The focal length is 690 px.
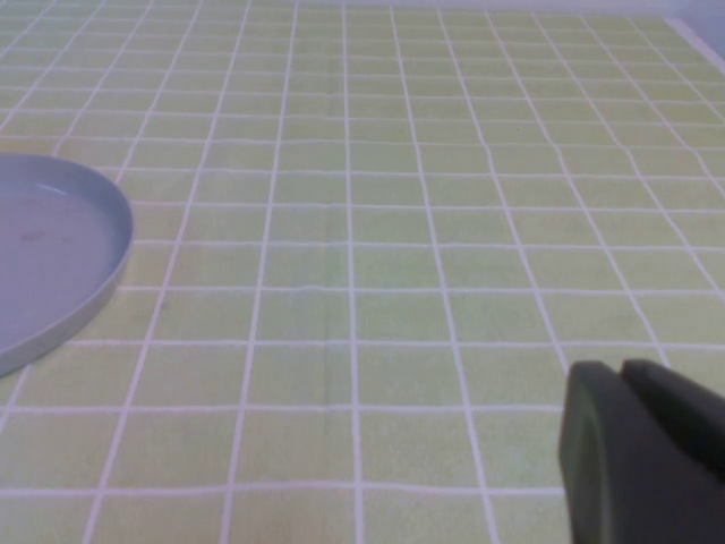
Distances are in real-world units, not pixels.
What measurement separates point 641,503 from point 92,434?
26.7 centimetres

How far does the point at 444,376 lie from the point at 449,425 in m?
0.03

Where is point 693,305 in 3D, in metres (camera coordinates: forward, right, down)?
(0.378, 0.182, 0.010)

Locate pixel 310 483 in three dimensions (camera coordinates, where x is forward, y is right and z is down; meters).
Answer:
(0.280, -0.020, 0.080)

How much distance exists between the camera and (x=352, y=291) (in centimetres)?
37.5

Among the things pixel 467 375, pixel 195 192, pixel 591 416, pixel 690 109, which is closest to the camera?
pixel 591 416

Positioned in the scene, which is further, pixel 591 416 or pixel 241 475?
pixel 241 475

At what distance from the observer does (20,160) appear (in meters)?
0.44

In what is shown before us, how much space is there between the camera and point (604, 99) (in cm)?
58.4

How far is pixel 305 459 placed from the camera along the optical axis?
289 mm

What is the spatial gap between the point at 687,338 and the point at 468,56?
1.263 feet

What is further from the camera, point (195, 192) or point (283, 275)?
point (195, 192)

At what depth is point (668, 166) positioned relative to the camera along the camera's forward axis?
500 mm

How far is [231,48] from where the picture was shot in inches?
25.05

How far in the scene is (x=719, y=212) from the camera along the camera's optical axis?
45.4 centimetres

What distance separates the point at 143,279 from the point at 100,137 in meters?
0.17

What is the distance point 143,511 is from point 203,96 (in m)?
0.38

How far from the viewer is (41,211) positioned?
16.49 inches

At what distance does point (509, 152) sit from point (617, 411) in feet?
1.42

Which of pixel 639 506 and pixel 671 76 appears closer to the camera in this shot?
pixel 639 506

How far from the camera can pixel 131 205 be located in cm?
43.0

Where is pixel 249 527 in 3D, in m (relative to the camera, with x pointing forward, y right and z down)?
(0.264, -0.042, 0.092)

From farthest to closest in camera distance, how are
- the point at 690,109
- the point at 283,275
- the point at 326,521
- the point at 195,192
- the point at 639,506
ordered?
1. the point at 690,109
2. the point at 195,192
3. the point at 283,275
4. the point at 326,521
5. the point at 639,506
